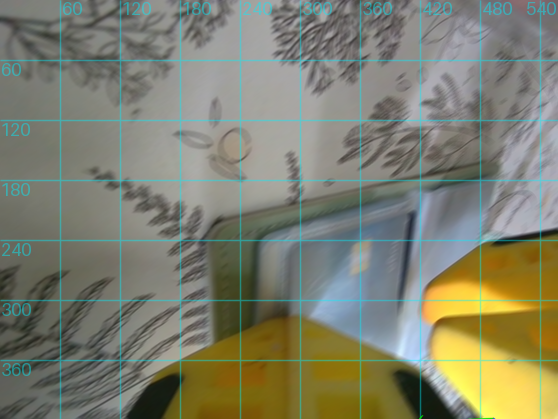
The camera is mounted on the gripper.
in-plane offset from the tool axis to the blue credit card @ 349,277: 2 cm right; 1 cm up.
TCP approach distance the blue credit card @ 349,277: 2 cm.
